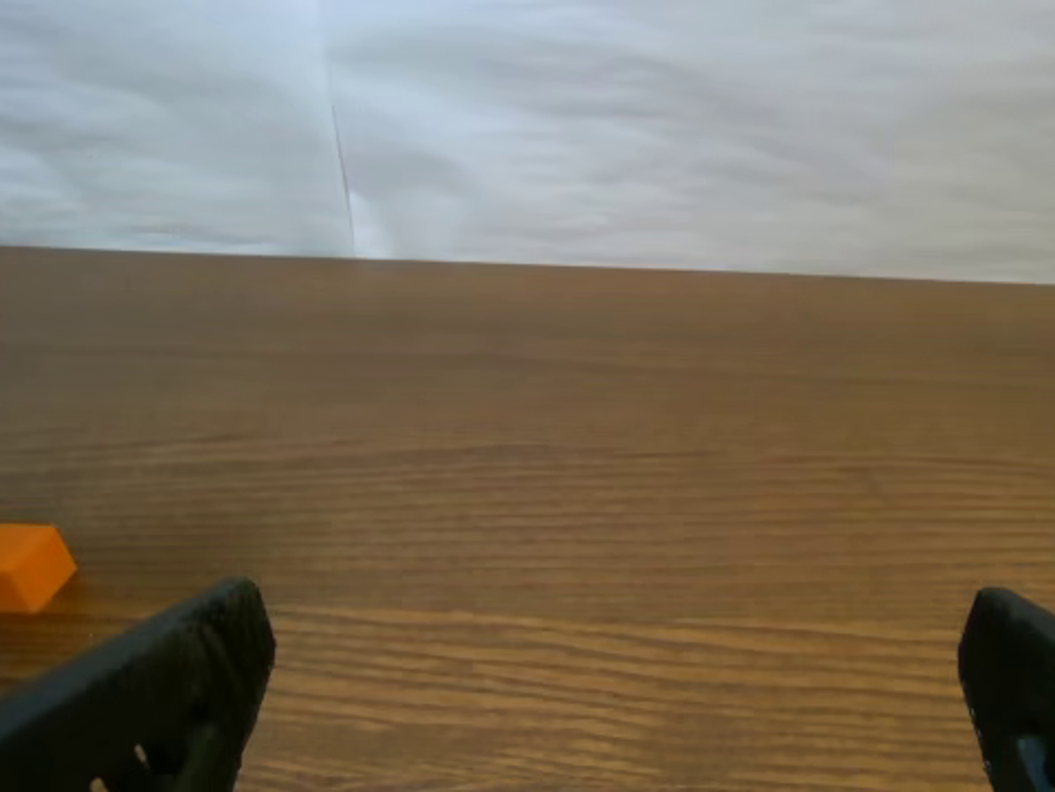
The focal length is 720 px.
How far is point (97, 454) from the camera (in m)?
0.396
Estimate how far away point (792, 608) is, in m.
0.318
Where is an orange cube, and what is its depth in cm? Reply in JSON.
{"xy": [9, 566], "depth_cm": 29.3}
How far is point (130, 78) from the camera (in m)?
0.558
